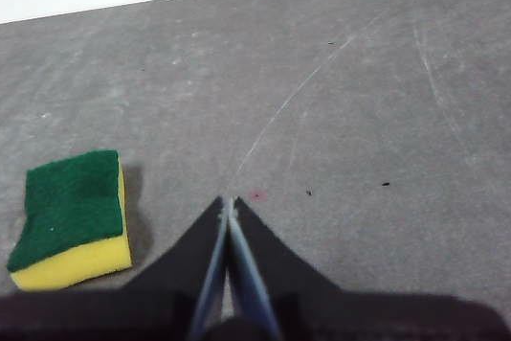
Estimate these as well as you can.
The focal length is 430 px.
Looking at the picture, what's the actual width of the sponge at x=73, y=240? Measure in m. 0.067
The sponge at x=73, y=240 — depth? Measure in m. 0.256
